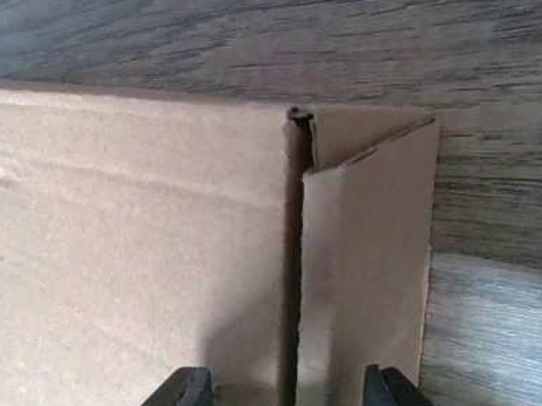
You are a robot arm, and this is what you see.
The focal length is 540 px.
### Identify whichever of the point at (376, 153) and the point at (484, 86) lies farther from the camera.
The point at (484, 86) sits farther back.

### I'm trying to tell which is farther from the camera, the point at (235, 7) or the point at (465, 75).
The point at (235, 7) is further.

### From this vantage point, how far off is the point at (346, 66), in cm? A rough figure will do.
The depth is 12 centimetres.

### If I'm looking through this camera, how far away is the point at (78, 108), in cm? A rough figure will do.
Looks like 10 centimetres.

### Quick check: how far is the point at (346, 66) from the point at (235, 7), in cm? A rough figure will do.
Close to 4 centimetres.

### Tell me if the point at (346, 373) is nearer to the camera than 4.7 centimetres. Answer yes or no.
No

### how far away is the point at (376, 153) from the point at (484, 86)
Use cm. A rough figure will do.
My estimate is 4 centimetres.

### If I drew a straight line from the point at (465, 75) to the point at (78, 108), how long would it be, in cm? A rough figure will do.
About 8 centimetres.

